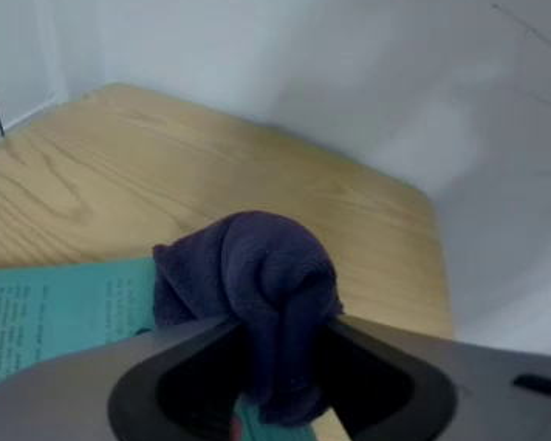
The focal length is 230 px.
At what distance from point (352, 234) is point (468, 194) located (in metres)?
0.250

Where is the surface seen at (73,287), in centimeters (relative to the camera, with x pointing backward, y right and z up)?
(-11.4, -12.1, -4.2)

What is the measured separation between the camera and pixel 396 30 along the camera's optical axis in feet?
0.677

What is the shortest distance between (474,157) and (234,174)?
1.118 ft

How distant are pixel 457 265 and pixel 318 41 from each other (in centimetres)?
49.3

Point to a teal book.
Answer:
[16, 324]

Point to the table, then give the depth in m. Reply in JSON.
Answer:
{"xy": [95, 177], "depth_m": 0.210}

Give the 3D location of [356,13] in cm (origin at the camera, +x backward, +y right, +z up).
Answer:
(-20.9, 9.7, 24.6)

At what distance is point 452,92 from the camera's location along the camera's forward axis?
229mm

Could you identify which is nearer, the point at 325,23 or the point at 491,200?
the point at 325,23

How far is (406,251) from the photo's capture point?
0.241 meters

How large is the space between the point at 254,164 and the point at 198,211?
98 millimetres

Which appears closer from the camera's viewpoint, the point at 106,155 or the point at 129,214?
the point at 129,214

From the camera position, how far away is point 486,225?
334mm

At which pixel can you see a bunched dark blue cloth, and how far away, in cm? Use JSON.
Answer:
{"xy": [248, 285], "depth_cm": 9.2}

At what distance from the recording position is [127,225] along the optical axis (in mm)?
186

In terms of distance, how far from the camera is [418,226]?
27.4cm

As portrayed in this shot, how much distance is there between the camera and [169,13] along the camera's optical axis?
269 millimetres

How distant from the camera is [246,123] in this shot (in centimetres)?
34.2

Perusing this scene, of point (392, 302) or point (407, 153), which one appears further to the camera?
point (407, 153)
